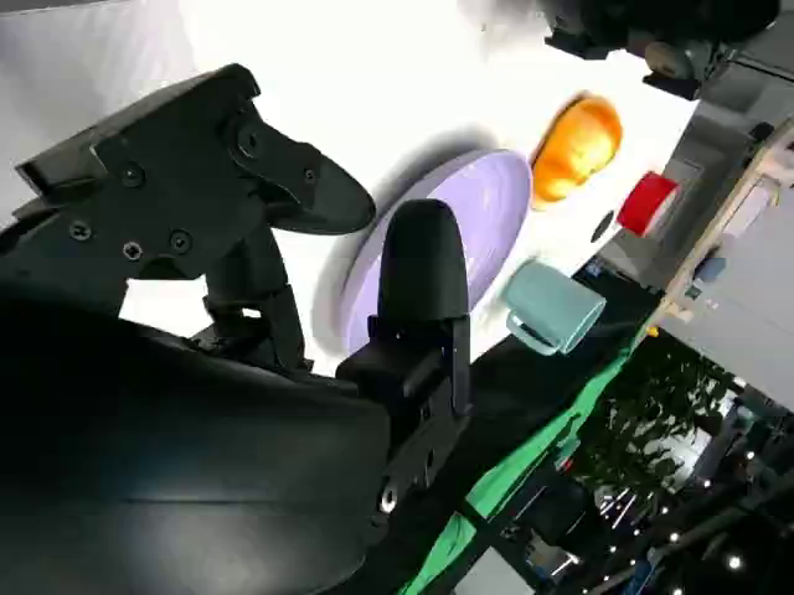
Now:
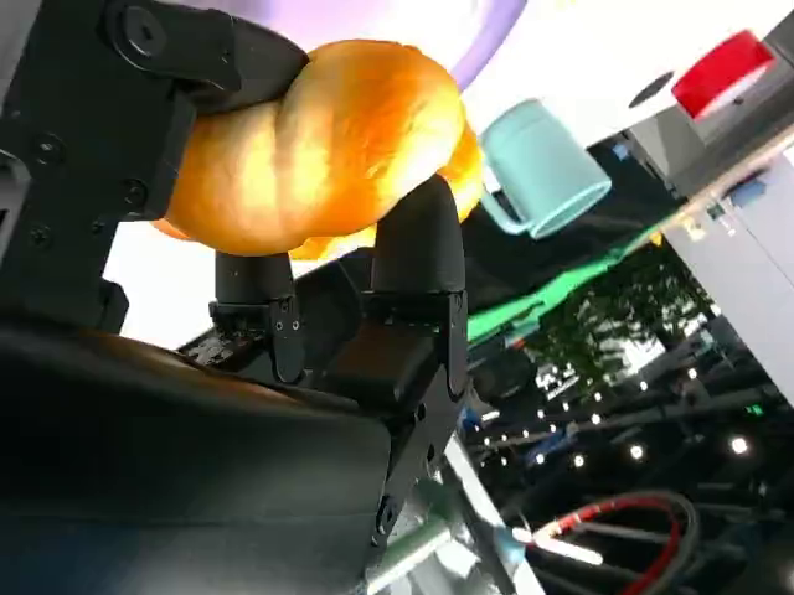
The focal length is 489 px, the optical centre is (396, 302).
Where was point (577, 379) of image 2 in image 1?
[635, 497]
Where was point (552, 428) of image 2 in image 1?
[632, 563]
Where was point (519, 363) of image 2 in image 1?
[573, 492]
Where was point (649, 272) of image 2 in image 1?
[659, 363]
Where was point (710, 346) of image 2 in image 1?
[752, 421]
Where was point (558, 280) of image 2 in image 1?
[587, 388]
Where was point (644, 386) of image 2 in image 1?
[707, 483]
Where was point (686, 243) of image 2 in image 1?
[681, 327]
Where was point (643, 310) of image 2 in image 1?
[670, 402]
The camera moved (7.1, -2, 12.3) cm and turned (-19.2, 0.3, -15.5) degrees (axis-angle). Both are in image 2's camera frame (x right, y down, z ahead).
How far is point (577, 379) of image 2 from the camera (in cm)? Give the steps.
Same point in image 1: (635, 497)
Lens distortion: small
Without the rotation = (635, 497) rotated by (19.2, -0.3, 15.5) degrees = (577, 375)
Parallax in y = 375 - 379 = -4 px, too small to triangulate
Depth: about 463.3 cm
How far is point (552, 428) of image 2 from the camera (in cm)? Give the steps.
Same point in image 1: (632, 563)
Lens distortion: small
Without the rotation = (632, 563) rotated by (19.2, -0.3, 15.5) degrees = (552, 424)
Parallax in y = 424 - 428 = -4 px, too small to triangulate
Depth: about 494.2 cm
